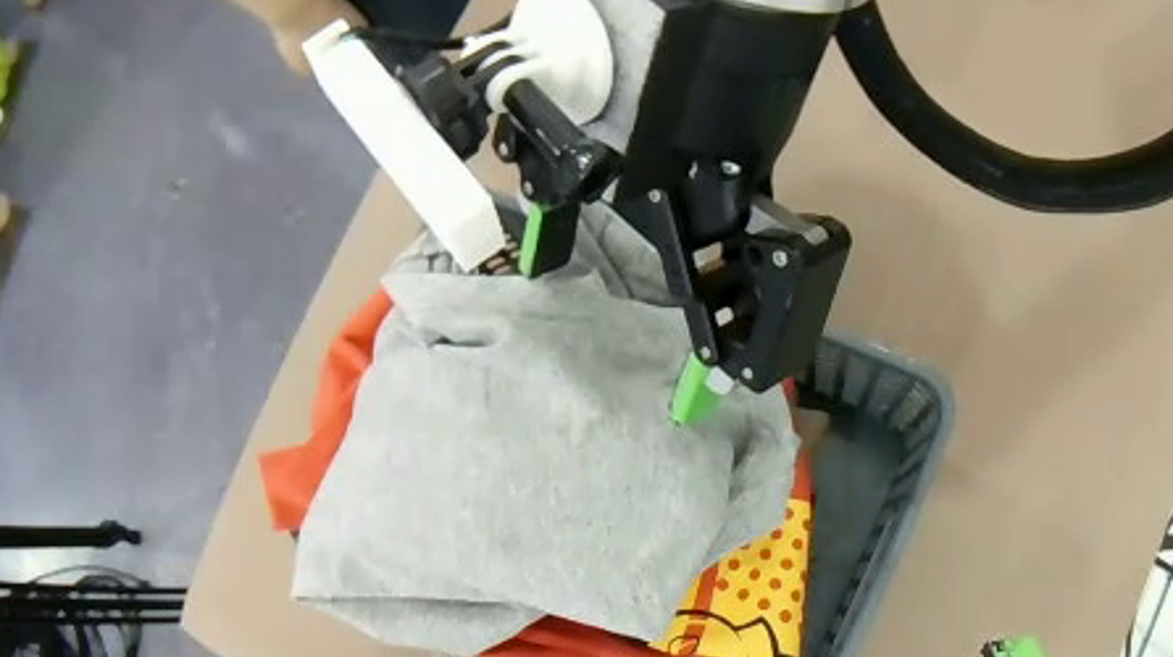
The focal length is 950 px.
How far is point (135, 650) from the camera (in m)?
1.536
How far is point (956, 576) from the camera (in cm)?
55.9
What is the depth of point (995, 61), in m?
0.621
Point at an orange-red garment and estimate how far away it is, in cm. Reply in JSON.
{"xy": [558, 655], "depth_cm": 43.7}
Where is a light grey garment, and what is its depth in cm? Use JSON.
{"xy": [511, 484], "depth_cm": 38.2}
